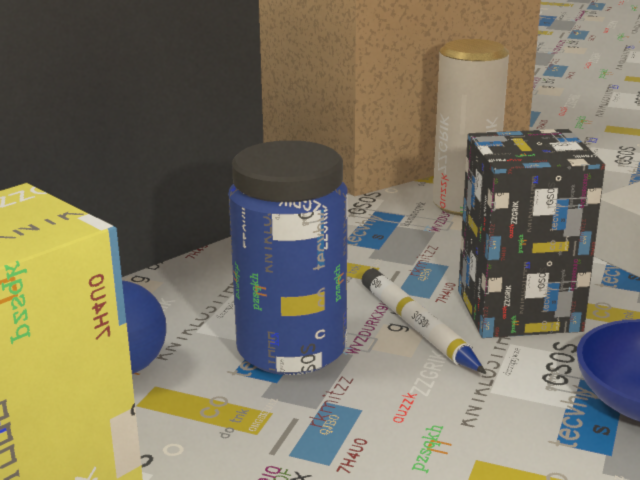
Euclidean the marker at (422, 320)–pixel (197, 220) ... 20.5 cm.
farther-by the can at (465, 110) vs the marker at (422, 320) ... 13.5 cm.
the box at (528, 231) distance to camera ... 59.3 cm.
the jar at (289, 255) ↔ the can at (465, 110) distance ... 26.7 cm.
